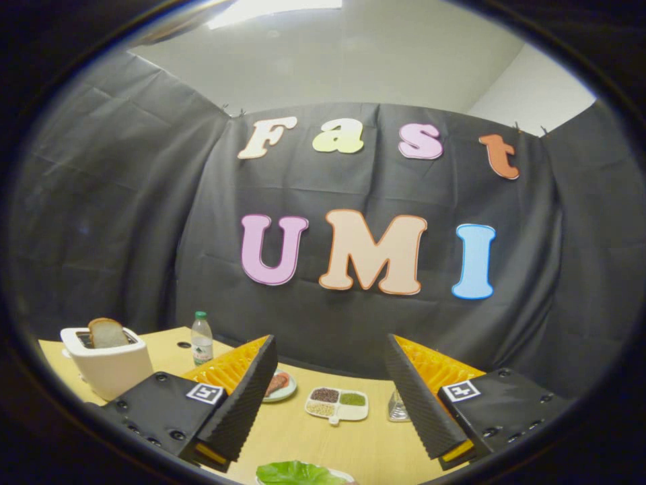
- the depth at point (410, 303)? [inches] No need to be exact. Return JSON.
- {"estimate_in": 26}
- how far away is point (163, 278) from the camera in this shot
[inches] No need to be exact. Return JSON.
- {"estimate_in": 33}
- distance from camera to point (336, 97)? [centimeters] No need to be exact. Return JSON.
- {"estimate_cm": 139}
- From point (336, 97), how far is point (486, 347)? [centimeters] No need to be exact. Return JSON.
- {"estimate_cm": 202}
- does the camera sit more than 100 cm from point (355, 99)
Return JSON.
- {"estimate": true}
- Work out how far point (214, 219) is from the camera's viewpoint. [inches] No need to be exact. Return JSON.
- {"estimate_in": 37}
